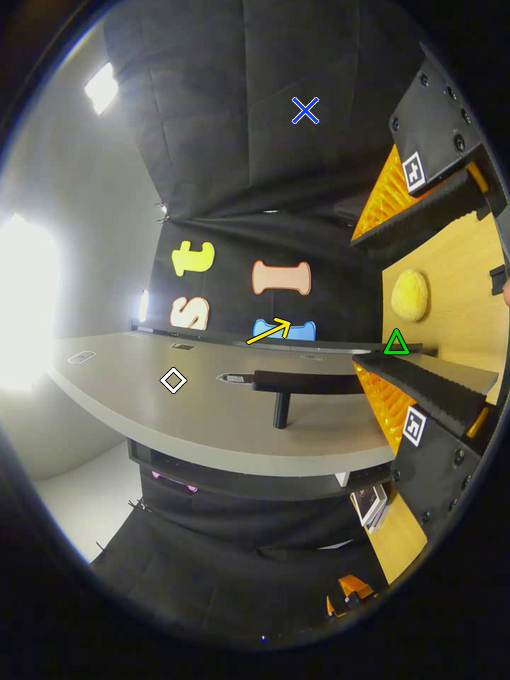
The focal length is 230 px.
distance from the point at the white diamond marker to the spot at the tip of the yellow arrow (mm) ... 687
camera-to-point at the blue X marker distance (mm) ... 348
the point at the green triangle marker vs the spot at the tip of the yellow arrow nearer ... point at the green triangle marker
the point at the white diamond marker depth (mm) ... 204
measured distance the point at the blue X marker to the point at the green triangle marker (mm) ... 762
